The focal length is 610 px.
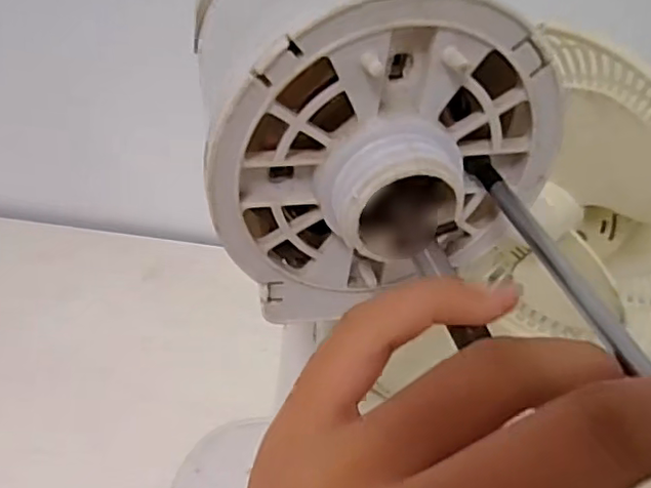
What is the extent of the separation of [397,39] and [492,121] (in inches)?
1.47

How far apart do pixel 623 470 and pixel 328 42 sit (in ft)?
0.374

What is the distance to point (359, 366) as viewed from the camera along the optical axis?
12.7cm

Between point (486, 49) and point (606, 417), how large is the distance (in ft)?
0.343

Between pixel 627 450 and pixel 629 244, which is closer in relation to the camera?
pixel 627 450

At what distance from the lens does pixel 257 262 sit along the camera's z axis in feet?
0.643

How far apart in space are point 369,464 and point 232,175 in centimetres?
9.5

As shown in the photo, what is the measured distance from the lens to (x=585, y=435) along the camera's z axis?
9.9 cm

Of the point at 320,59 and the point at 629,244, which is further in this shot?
the point at 629,244

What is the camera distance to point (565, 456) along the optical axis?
0.319ft

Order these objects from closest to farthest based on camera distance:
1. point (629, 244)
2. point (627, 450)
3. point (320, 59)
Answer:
point (627, 450), point (320, 59), point (629, 244)

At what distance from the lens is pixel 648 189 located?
33.0cm

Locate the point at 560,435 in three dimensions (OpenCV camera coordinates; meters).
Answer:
(0.037, 0.031, 0.100)

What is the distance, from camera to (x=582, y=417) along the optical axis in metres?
0.100

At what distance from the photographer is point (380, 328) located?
0.423 ft

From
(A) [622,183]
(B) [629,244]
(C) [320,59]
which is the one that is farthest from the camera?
(B) [629,244]

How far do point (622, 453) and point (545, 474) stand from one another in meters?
0.012

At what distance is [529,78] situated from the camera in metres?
0.179

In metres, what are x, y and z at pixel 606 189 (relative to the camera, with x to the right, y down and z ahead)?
(0.148, -0.027, 0.354)

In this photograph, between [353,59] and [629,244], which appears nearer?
[353,59]

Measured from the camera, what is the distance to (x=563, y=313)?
0.448 m

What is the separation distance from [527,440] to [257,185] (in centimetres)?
11.1

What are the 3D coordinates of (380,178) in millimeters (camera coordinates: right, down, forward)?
(13, -16, 164)
